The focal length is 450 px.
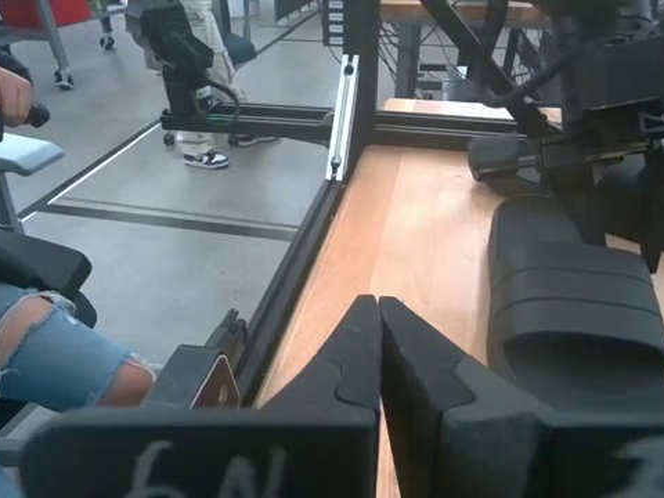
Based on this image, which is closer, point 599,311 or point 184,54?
point 599,311

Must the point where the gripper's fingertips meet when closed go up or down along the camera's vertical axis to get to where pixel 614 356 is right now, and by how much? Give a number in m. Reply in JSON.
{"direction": "down", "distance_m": 0.044}

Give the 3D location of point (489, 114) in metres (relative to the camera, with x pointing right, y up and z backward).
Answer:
(0.211, 0.181, -0.594)

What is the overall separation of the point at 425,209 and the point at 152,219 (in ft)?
5.93

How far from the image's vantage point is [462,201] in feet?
1.50

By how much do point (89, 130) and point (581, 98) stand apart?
122.39 inches

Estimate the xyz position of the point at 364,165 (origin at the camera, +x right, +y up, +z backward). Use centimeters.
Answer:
(3.9, 10.0, -53.4)

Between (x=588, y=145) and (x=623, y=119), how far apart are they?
2.4cm

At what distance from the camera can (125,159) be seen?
255.6cm

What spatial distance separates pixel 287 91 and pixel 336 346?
303.6 centimetres

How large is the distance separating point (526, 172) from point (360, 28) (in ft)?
0.80

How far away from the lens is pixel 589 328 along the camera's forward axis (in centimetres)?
25.7

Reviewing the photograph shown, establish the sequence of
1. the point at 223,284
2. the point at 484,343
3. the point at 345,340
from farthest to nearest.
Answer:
the point at 223,284 > the point at 484,343 > the point at 345,340

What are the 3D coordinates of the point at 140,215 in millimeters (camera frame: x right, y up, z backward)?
(-875, 155, -2053)

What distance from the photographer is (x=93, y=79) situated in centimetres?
367.6

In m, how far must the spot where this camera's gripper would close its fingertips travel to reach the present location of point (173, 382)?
0.15

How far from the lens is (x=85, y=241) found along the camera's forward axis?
74.36 inches

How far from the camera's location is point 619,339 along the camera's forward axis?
0.25 m

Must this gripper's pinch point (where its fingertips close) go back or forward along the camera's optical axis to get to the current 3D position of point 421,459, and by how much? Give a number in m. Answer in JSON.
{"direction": "back", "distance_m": 0.038}

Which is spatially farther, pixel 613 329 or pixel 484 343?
pixel 484 343

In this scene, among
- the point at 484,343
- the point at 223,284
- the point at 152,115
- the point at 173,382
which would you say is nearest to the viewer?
the point at 173,382

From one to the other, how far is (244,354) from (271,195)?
1900 mm

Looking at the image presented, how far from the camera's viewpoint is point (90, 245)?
186.8cm

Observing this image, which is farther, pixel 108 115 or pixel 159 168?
pixel 108 115

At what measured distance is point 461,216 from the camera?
0.43 meters

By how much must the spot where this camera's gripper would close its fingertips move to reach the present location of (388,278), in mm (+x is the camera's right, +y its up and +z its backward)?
(34, -6, -255)

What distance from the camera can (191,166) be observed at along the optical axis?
2.45 meters
